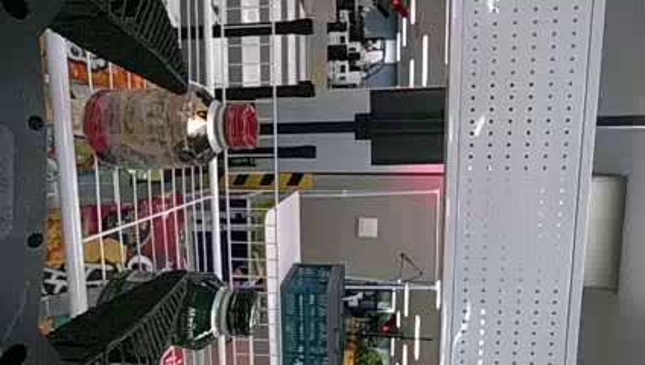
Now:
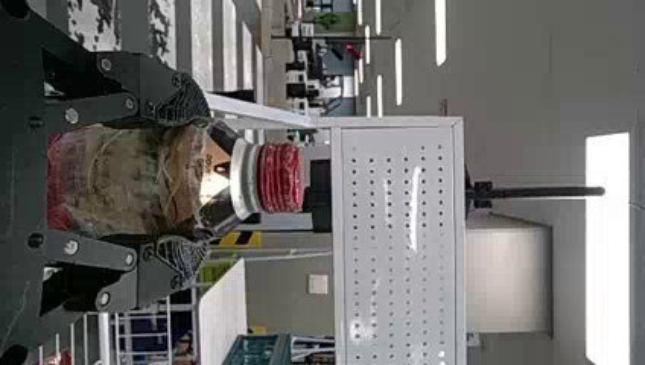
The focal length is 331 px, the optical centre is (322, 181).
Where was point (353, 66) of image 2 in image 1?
[396, 29]
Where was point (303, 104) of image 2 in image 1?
[344, 67]
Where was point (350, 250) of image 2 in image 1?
[467, 84]
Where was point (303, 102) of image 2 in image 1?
[344, 65]
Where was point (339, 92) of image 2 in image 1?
[381, 56]
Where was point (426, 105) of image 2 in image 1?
hidden
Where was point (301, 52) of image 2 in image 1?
[344, 11]
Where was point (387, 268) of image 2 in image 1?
[506, 104]
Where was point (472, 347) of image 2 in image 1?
hidden
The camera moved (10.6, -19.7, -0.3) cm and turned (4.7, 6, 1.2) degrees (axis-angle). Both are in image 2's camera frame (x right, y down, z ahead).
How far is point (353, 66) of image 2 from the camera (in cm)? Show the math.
Match in image 1: (396, 29)
Lens distortion: small
Corrected for the turn = (396, 29) rotated by (-4.7, -6, -1.2) degrees = (356, 62)
Shift in y = 62 - 66 = -4 px, too small to triangulate
Depth ~ 850.5 cm
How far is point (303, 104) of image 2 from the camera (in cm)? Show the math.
Match in image 1: (344, 67)
Lens distortion: small
Corrected for the turn = (344, 67) rotated by (-4.7, -6, -1.2) degrees = (307, 97)
Shift in y = 97 - 104 = -7 px, too small to triangulate
Depth ~ 852.1 cm
